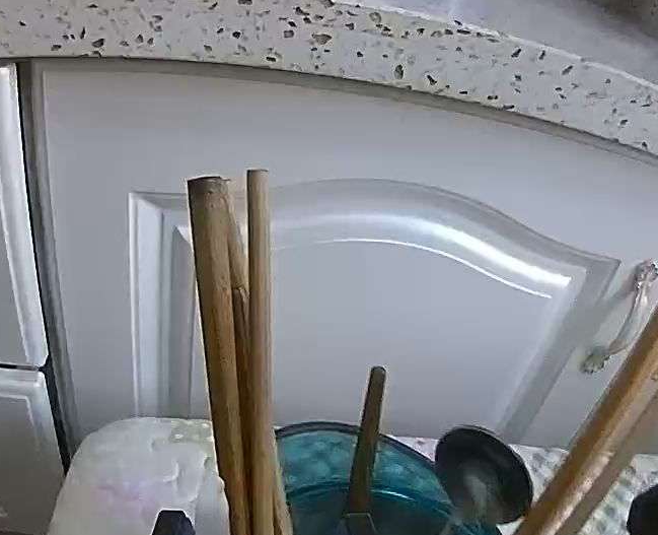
Operator: Give an estimate of the distance between the spot at pixel (x=170, y=145) and the spot at pixel (x=387, y=275). Measure in centimetres. Just the number.
Robot: 15.7
Operator: Looking at this photo, what's the depth of the spot at pixel (x=181, y=315)? Measure in centimetres. Just the number.
Robot: 40.9
Operator: Which one is less deep in the scene, the spot at pixel (x=653, y=421) or the spot at pixel (x=363, y=86)?
Robot: spot at pixel (x=653, y=421)
Operator: the camera and the spot at pixel (x=47, y=456) less than 20cm apart?
Robot: no
Operator: Tell me how far it is between the spot at pixel (x=11, y=73) and the spot at pixel (x=47, y=456). Measure in centimetres. Just the number.
Robot: 29.4
Operator: Please tell me whether the spot at pixel (x=170, y=145) or the spot at pixel (x=11, y=73) is farther from the camera.
Robot: spot at pixel (x=170, y=145)
Operator: Find the distance between the spot at pixel (x=387, y=275) and the camera. Measure in centimetres. Just the number.
Robot: 40.0
